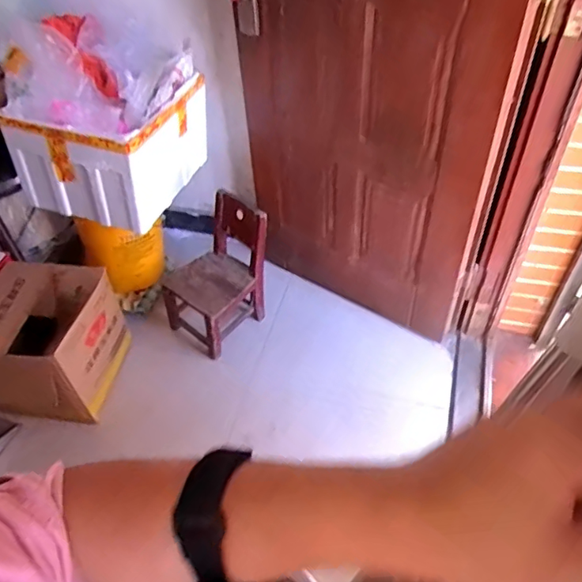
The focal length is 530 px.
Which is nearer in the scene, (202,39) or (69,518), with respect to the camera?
(69,518)

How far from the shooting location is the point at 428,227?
1454 millimetres

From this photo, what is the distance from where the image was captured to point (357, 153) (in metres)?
1.43

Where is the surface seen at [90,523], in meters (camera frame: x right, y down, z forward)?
(-0.106, 0.124, 0.269)

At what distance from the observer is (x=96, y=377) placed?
154.6 centimetres

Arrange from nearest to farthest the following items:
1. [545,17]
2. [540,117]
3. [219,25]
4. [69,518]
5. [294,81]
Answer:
[69,518]
[545,17]
[540,117]
[294,81]
[219,25]

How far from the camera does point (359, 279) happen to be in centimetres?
178.2

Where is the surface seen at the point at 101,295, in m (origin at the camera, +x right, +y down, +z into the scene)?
(-0.528, 0.012, 1.443)

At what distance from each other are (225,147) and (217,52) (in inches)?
13.86

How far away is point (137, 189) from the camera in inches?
56.51

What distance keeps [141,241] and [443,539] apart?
1.62 metres

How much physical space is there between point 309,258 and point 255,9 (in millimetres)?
779

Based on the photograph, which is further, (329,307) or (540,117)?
(329,307)

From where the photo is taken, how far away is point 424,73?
3.979 feet

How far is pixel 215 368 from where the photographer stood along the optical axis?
172.4 cm

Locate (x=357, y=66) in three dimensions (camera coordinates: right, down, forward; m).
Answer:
(0.157, -0.534, 1.299)

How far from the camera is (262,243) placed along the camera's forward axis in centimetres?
159.5

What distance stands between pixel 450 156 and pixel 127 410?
46.16 inches

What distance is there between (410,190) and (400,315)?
19.13 inches

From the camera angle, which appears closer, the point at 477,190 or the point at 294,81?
the point at 477,190

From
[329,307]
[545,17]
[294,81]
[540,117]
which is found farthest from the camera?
[329,307]

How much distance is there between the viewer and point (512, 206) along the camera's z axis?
4.481 ft

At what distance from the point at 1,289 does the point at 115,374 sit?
42.4 cm
